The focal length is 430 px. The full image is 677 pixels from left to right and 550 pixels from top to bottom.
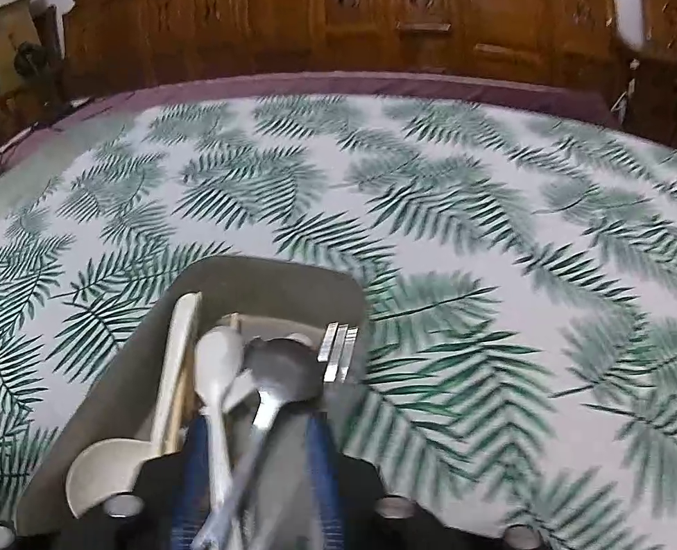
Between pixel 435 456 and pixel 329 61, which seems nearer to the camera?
pixel 435 456

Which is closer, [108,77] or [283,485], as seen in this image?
[283,485]

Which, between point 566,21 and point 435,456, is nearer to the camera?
point 435,456

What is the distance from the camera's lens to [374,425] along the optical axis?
9.10 inches

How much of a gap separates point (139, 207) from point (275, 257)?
0.661ft

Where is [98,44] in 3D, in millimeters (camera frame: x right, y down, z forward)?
(-959, -1034, 1428)

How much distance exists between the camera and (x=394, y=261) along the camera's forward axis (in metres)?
0.340

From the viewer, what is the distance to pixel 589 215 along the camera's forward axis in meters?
0.379

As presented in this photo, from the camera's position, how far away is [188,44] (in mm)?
1339

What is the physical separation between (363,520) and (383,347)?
203 millimetres

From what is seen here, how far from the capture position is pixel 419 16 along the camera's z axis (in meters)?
1.095

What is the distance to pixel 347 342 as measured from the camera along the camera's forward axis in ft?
0.830

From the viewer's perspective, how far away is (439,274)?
1.063 feet

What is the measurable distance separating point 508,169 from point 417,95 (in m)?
0.650

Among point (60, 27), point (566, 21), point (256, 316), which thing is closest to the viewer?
point (256, 316)

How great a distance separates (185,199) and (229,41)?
3.714 ft

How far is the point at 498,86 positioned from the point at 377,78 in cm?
34.4

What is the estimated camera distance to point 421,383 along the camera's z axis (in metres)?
0.250

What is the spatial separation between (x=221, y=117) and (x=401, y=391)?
570 millimetres

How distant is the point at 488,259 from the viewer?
334 mm

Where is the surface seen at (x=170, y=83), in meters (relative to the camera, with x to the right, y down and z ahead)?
(-0.607, -0.755, 1.436)

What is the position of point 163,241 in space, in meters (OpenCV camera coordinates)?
(-0.167, -0.035, 0.388)

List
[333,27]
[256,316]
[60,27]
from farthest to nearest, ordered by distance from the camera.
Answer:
1. [60,27]
2. [333,27]
3. [256,316]
